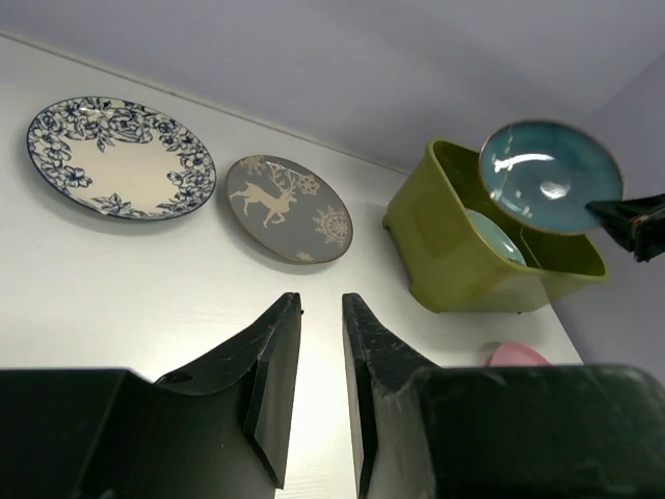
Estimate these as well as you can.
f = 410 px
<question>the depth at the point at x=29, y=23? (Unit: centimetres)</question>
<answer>56.7 cm</answer>
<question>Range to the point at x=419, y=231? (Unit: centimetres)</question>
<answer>65.4 cm</answer>
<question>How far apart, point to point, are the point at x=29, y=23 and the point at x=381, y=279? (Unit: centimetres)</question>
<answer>62.7 cm</answer>
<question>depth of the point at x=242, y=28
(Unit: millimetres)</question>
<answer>626 mm</answer>
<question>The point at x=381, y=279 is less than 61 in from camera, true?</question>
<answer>Yes</answer>
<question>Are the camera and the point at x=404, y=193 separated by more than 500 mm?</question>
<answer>Yes</answer>
